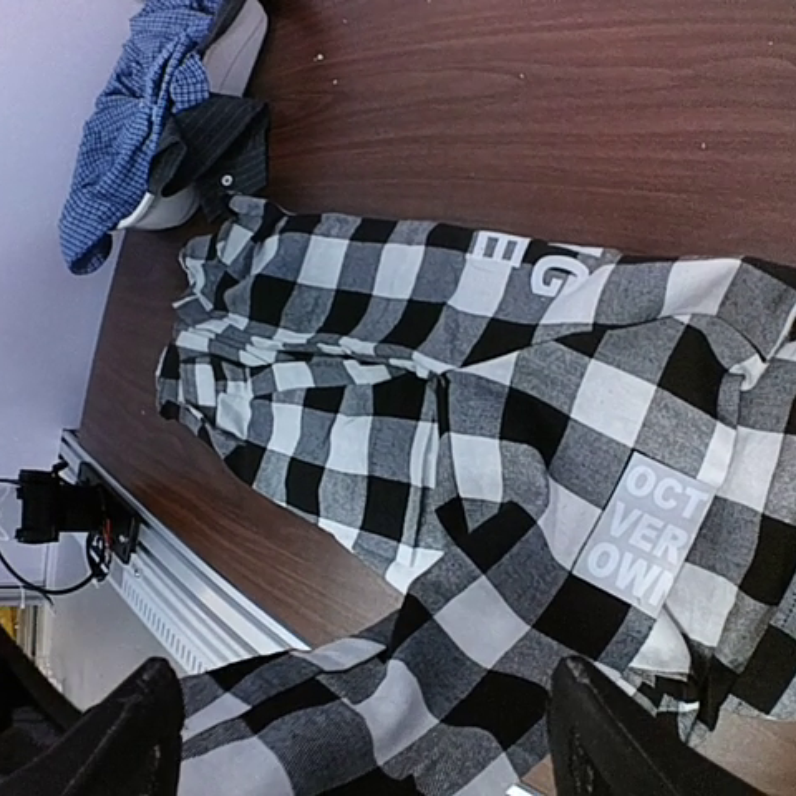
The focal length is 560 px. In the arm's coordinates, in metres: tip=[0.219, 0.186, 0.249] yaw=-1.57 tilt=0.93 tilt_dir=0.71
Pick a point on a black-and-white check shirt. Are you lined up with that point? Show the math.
Black-and-white check shirt: at (460, 397)
Where the gripper would land, going straight down: (642, 574)
Error right in the image ≈ -0.090 m
Error up in the image ≈ 0.101 m
Image right, in the arm's axes = (cos(yaw), sin(yaw)) = (cos(-1.57), sin(-1.57)) = (0.001, -1.000)
Image up, in the arm's axes = (-sin(yaw), cos(yaw)) = (1.000, 0.001)
Move = error right * image right + error up * image up = -0.090 * (0.001, -1.000) + 0.101 * (1.000, 0.001) = (0.101, 0.090) m
Target = tip + move = (0.219, 0.186) + (0.101, 0.090) = (0.320, 0.276) m
Distance to move = sqrt(0.101^2 + 0.090^2) = 0.135 m
Lined up (within 0.02 m)? 0.135 >= 0.02, so no
